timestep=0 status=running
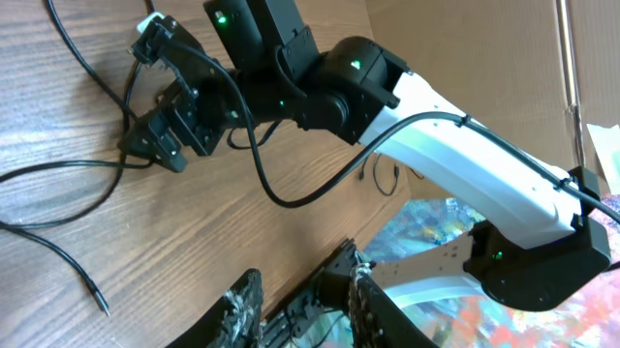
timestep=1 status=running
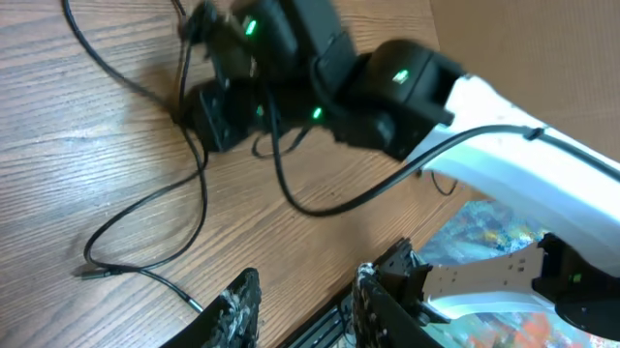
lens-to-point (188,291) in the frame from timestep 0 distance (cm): 43.0
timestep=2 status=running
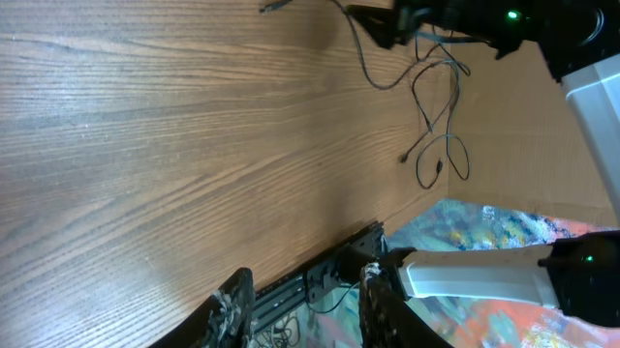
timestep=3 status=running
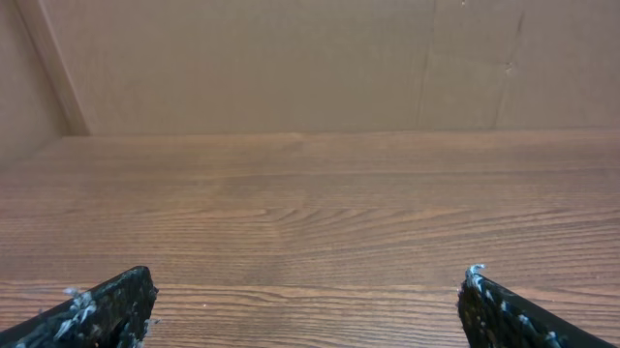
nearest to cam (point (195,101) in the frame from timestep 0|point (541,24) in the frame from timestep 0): point (195,101) in the frame from timestep 0
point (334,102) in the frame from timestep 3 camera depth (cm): 59.9
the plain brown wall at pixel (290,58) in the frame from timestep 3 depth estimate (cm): 56.4
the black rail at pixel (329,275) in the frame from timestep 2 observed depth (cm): 58.1
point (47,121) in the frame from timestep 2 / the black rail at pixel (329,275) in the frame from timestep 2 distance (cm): 46.8
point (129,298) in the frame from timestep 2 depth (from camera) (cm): 36.3
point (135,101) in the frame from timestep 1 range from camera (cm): 36.9
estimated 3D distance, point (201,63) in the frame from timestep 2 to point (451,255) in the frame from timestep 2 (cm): 41.8
